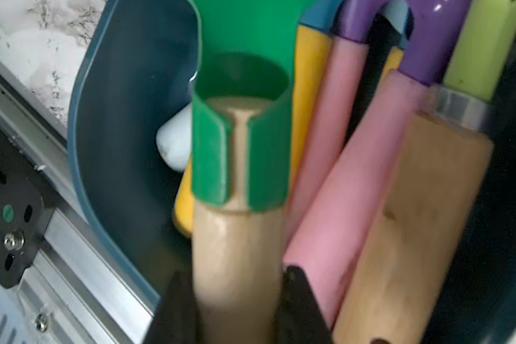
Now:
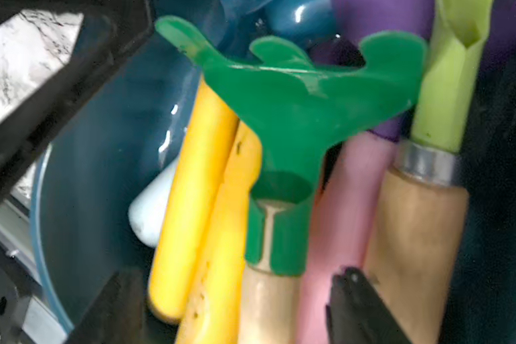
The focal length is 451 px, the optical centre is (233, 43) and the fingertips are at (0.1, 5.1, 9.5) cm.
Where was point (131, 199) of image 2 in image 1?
[159, 124]
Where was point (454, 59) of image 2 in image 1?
[497, 9]
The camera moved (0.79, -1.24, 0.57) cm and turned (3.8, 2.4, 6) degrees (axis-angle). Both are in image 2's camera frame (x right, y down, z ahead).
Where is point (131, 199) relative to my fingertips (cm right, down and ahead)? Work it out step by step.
Match in image 1: (159, 124)
Lens distortion: small, but non-square pixels can throw off triangulation
Estimated depth ≈ 21.0 cm
Right of the camera ≈ -4.7 cm
Down from the camera ≈ 6.8 cm
From the fingertips = (right, down, depth) - fingertips = (-4.7, 6.8, 21.0) - (0.1, 5.1, 9.5) = (-4.8, 1.7, 11.5) cm
Is that point where the fingertips would close? no
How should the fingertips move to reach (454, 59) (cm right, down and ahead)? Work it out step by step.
Match in image 1: (497, 9)
Lens distortion: small
With the camera's turn undone = (497, 9) rotated by (-3.8, -2.4, -6) degrees = (468, 14)
Shift in y = 14 - 59 = -45 px
Pixels from centre = 14 - 43 = -29 px
Depth = (focal length × move down - pixels from centre × move ahead) / shift = (451 × (-1.24) - (-29) × 0.57) / (-45) = (-559.24 - (-16.53)) / (-45) = -542.71 / (-45) = 12.1 cm
Right of the camera = (x - centre x) × depth / focal length = (454 - 233) × 12.1 / 451 = 5.9 cm
Down from the camera = (y - centre y) × depth / focal length = (59 - 43) × 12.1 / 451 = 0.4 cm
From the fingertips = (right, down, depth) - fingertips = (5.9, 0.4, 12.1) - (0.1, 5.1, 9.5) = (5.8, -4.7, 2.6) cm
Is that point where the fingertips would close? no
